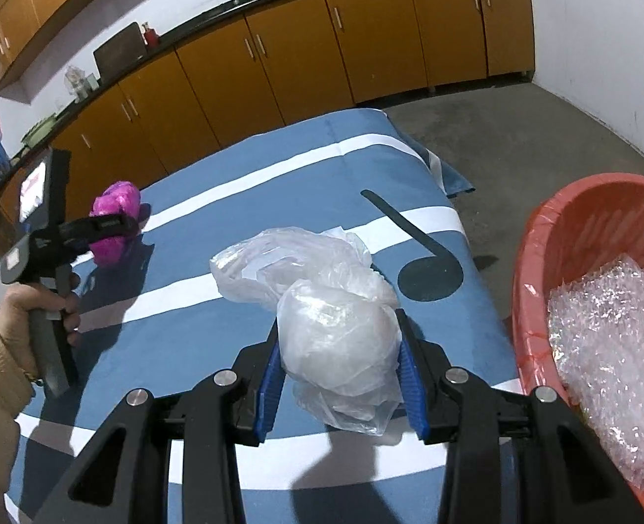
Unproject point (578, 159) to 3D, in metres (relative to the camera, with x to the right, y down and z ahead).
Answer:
(0.999, -0.388, 0.829)

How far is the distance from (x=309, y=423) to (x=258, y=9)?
1.525 m

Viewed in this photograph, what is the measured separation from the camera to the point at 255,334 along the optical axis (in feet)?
0.598

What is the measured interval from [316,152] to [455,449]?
300mm

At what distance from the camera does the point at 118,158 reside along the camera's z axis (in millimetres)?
1454

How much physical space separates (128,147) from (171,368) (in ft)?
5.769

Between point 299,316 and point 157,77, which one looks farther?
point 157,77

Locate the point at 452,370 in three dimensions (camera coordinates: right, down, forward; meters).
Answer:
(0.036, 0.031, 0.077)

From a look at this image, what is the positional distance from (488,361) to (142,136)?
5.998 ft

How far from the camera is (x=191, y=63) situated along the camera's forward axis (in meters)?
1.158

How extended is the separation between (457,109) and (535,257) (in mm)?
1468

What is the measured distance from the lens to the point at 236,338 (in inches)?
7.25

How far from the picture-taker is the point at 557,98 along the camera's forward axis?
113.2 cm

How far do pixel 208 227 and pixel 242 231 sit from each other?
49 millimetres

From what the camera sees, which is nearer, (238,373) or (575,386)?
(238,373)

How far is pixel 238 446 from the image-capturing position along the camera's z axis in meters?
0.136

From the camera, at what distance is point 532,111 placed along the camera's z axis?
1105mm

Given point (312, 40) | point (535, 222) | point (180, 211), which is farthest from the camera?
point (312, 40)

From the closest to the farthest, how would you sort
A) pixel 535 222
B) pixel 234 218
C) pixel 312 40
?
pixel 535 222, pixel 234 218, pixel 312 40

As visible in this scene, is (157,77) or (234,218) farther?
(157,77)

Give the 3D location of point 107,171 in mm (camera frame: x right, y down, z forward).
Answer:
(-1351, -530, 1499)

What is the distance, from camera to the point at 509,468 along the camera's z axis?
9.0 cm

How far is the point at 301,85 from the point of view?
1327mm
